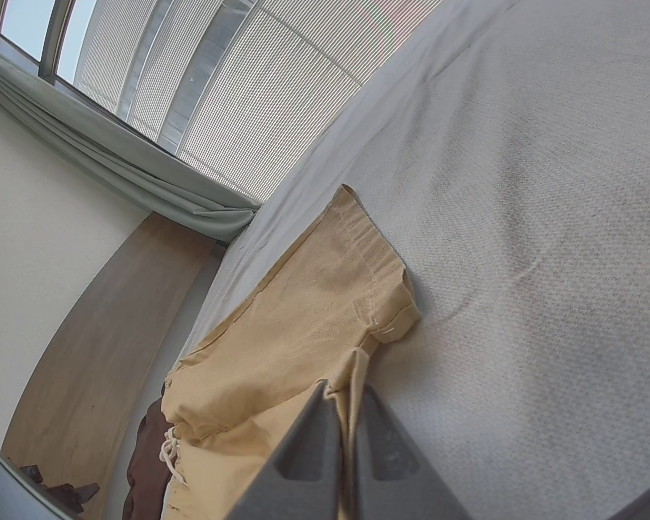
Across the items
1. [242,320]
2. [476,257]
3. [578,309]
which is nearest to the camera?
[578,309]

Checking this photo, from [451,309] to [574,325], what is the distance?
0.05m

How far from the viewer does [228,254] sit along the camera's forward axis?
45.74 inches

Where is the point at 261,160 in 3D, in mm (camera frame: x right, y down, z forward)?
(-327, -494, 1241)

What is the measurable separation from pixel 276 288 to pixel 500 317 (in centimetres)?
26.4

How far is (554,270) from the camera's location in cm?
7.3

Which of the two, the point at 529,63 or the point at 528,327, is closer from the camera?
the point at 528,327

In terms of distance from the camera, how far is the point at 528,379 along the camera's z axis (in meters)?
0.07

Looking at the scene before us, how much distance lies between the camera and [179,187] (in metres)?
1.15

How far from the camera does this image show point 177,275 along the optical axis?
116.5 centimetres

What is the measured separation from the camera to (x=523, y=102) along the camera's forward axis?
12.0 centimetres

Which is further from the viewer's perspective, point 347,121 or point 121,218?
point 121,218

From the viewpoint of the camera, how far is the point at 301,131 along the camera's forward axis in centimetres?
113.5

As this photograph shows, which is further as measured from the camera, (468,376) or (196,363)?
(196,363)

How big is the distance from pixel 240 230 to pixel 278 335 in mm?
1131

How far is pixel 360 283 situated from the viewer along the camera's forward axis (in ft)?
0.57

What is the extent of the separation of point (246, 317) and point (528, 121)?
1.201 feet

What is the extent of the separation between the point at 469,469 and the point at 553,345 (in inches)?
1.95

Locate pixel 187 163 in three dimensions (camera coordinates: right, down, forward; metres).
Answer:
(-0.717, -0.486, 1.216)

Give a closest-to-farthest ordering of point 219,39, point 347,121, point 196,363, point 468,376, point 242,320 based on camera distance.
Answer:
point 468,376 < point 242,320 < point 196,363 < point 347,121 < point 219,39

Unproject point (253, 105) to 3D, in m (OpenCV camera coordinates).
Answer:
(-0.338, -0.697, 1.053)

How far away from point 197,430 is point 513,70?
0.42m

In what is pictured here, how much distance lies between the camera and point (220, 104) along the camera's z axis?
1047 millimetres
